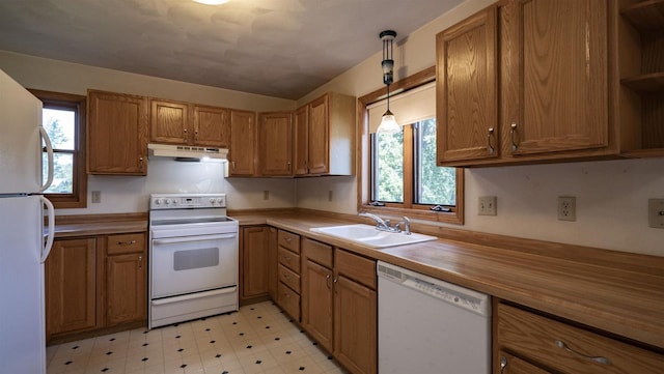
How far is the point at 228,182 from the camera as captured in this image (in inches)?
143

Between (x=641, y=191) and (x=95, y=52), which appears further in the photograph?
(x=95, y=52)

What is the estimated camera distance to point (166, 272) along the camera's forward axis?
2.66m

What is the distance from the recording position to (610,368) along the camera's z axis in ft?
2.73

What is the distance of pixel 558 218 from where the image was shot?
4.81 ft

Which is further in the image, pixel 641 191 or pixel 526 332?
pixel 641 191

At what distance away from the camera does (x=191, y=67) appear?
2.97 meters

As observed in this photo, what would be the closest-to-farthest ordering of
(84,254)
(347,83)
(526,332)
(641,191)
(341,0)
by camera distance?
1. (526,332)
2. (641,191)
3. (341,0)
4. (84,254)
5. (347,83)

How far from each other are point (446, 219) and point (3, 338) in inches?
88.1

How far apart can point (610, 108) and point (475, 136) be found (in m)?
0.52

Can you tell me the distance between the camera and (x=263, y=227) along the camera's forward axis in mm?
3182

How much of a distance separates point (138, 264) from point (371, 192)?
2.14m

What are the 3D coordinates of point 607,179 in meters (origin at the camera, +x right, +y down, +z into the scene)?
(1.20, -0.03, 1.32)

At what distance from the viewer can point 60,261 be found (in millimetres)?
2344

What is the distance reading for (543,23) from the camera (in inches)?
49.9

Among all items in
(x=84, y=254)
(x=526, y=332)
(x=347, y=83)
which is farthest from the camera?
(x=347, y=83)

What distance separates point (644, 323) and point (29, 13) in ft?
11.3

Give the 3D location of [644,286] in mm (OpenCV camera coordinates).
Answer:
(1084, 345, 1053)

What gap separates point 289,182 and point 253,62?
1642mm

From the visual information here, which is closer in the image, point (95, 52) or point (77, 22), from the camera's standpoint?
point (77, 22)

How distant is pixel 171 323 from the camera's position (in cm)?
268

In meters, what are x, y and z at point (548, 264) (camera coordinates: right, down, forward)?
(0.95, 0.34, 1.34)

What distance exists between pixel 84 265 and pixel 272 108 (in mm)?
2545
